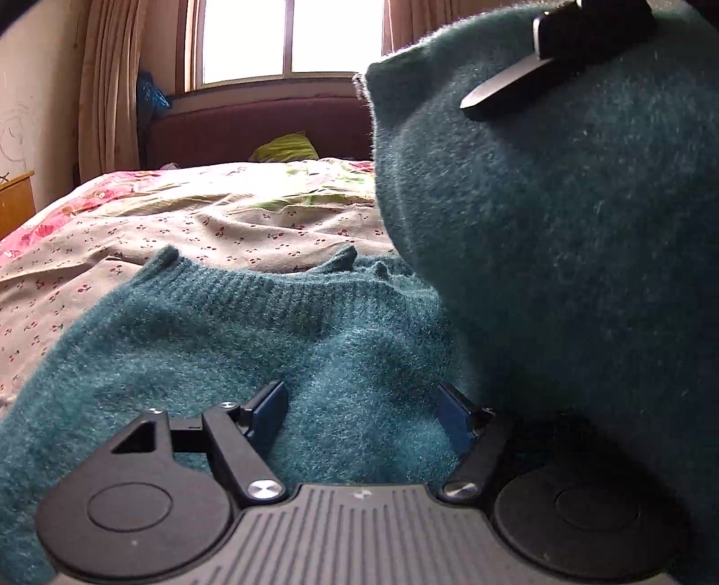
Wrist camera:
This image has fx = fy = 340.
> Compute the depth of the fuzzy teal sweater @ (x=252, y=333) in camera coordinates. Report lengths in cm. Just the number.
18.1
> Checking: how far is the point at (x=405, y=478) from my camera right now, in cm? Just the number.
11.8
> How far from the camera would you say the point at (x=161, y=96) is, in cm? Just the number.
152.1
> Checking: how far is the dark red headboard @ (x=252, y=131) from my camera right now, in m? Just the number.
1.708
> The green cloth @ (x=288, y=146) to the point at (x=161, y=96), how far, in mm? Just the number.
1003
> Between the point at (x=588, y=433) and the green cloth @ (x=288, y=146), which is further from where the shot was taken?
green cloth @ (x=288, y=146)
